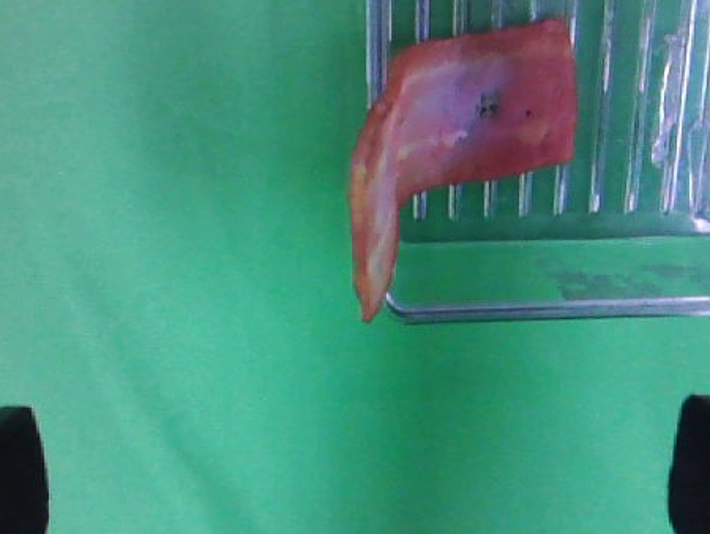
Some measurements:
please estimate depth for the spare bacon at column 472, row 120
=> Close to 0.231 m.
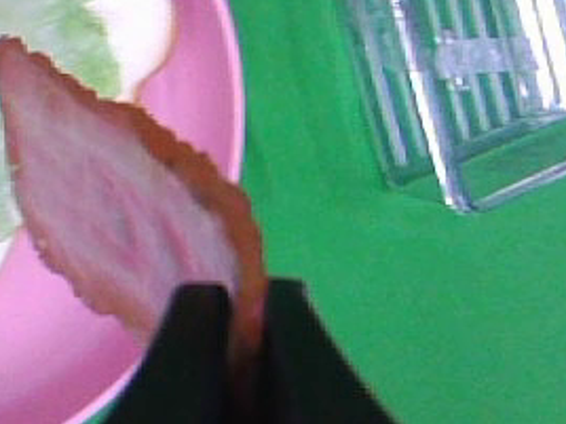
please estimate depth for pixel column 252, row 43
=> Close to 0.379 m.
